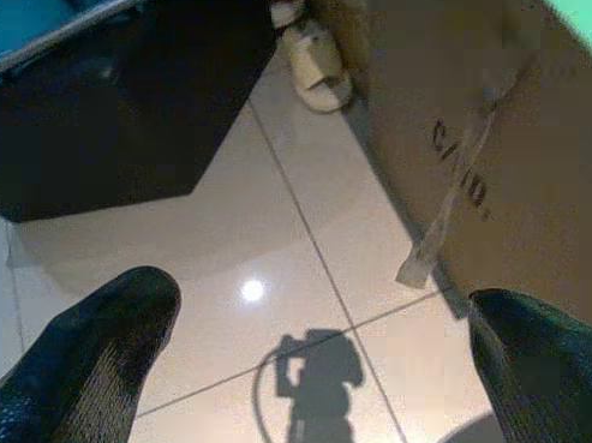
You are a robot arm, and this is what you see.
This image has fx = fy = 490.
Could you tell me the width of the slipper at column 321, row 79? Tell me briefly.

Roughly 3.5 inches.

